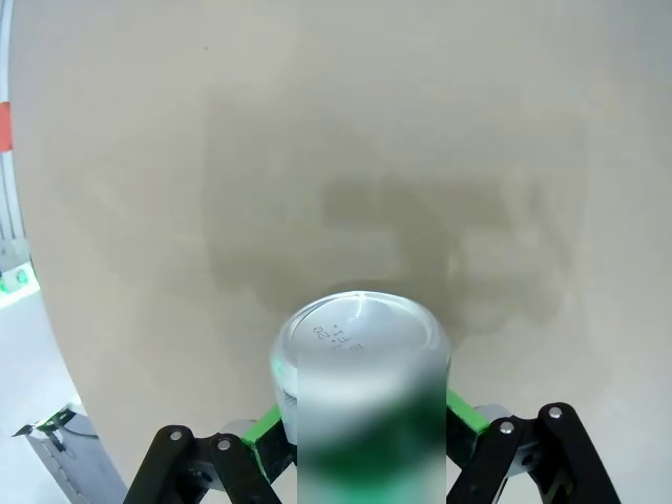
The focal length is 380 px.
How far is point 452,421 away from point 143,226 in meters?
0.135

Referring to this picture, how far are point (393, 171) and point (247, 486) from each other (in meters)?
0.098

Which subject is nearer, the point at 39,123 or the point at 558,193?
the point at 558,193

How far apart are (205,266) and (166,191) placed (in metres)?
0.032

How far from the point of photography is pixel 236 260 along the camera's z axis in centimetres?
13.3

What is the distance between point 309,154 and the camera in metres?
0.117

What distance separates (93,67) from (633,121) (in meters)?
0.203

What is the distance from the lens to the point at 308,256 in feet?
0.419

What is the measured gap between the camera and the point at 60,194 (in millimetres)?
141

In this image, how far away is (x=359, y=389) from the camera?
0.347ft

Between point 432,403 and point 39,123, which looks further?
point 39,123

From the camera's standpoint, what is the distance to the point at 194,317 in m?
0.145

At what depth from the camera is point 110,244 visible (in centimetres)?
14.2

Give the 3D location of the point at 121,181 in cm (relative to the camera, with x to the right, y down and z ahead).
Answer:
(-8.8, -3.2, 13.3)

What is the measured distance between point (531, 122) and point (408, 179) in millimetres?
43

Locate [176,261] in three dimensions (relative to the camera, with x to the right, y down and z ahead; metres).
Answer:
(-0.064, 0.000, 0.138)

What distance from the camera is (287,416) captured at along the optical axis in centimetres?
11.1

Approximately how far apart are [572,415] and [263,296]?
0.112 m

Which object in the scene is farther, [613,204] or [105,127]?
[105,127]

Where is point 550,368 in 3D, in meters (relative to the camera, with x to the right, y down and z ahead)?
(0.078, 0.040, 0.124)

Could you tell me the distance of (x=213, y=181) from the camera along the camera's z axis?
12.6 cm
